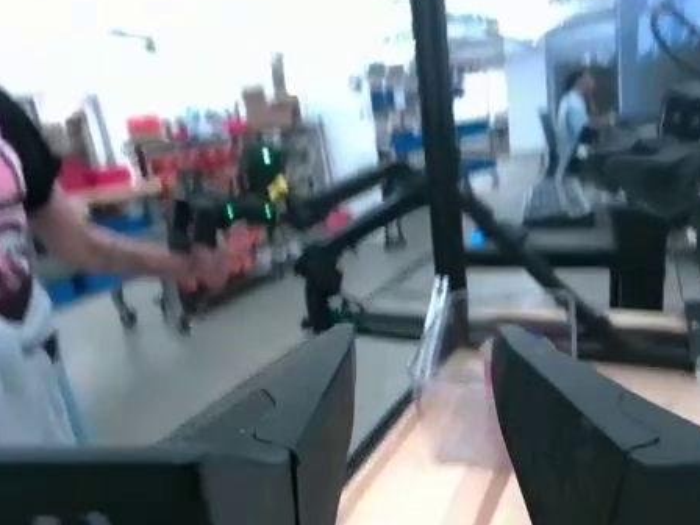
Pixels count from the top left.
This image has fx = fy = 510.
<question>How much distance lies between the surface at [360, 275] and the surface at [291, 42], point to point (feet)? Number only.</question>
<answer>6.5</answer>
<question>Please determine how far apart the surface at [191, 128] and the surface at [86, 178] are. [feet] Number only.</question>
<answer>2.9</answer>
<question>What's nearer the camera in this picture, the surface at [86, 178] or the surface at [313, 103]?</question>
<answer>surface at [86, 178]</answer>
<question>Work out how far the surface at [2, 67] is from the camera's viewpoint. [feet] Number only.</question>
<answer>10.8</answer>
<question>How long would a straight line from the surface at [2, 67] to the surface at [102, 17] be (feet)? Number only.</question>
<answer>2.5</answer>
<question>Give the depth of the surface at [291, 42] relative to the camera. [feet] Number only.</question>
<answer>13.6</answer>
